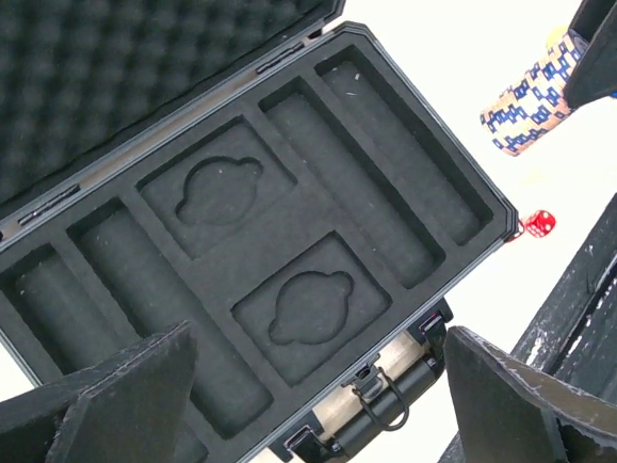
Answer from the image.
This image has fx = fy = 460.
> from the fingertips, is the moulded tray at (295,226) under 140 mm away
Nope.
> what's the forward distance to the case at (200,168) from the fingertips along the approach axis
Tell me briefly.
Looks like 194 mm.
> Quick one: is the case at (200,168) leftward of the tool tip?
Yep.
